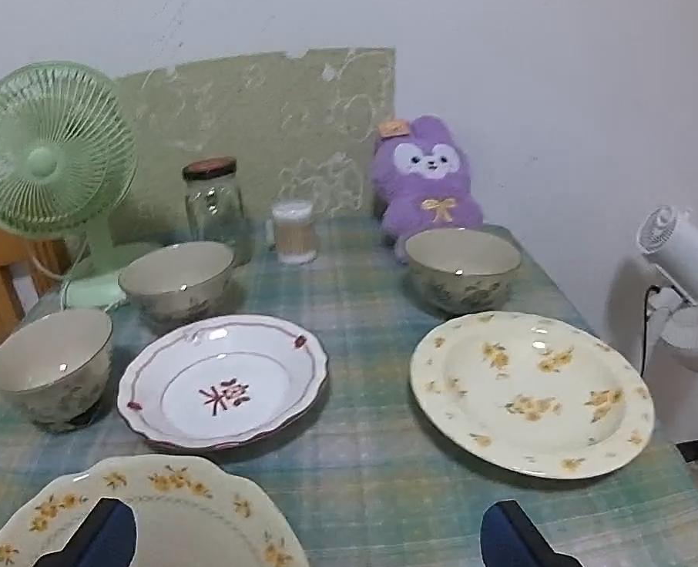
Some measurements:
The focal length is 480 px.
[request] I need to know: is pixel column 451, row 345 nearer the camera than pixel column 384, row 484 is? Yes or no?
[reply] No.
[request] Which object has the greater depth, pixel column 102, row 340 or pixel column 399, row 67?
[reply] Pixel column 399, row 67.
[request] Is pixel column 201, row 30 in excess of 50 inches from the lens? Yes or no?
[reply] No.
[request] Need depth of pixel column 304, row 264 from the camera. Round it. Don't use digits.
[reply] Twenty-five inches.
